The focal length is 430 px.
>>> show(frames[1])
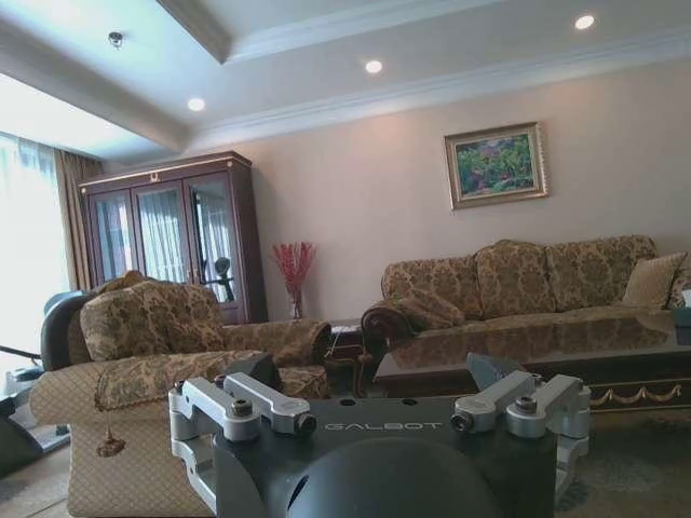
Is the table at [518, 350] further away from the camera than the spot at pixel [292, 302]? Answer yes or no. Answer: No.
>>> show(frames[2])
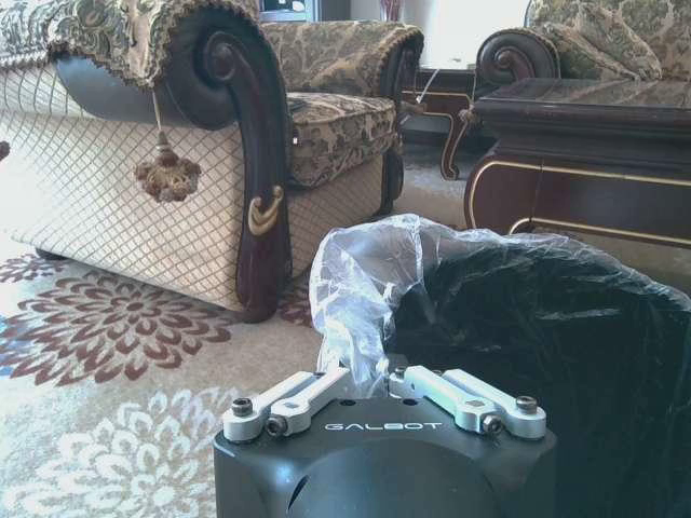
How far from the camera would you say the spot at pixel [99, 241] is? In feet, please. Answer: 3.4 ft.
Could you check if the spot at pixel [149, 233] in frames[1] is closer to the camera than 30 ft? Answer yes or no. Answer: Yes.
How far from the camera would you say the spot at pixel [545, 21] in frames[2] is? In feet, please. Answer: 6.7 ft.
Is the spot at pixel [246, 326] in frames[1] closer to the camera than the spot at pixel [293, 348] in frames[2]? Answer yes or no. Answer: No.
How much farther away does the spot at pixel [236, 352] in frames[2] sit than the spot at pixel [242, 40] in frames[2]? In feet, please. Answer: 0.6 ft.
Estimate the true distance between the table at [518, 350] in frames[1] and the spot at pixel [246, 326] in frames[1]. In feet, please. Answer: 4.9 ft.
